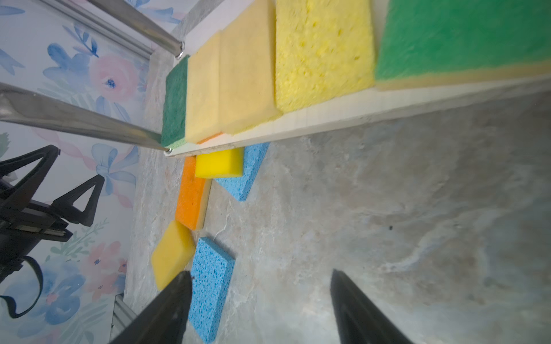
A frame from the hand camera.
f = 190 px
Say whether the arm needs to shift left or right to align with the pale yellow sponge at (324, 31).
right
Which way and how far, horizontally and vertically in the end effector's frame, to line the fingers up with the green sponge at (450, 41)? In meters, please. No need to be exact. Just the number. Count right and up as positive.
0.10, 0.10
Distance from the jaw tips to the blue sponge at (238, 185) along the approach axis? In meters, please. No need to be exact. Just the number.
0.18
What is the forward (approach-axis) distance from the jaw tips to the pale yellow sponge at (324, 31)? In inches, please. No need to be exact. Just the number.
4
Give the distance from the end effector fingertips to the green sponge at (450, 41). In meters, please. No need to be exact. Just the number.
0.15
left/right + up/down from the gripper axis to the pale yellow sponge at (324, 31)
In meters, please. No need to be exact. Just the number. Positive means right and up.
0.05, 0.11
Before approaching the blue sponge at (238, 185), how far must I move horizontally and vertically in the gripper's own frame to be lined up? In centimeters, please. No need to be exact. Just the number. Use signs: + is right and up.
-3, -6
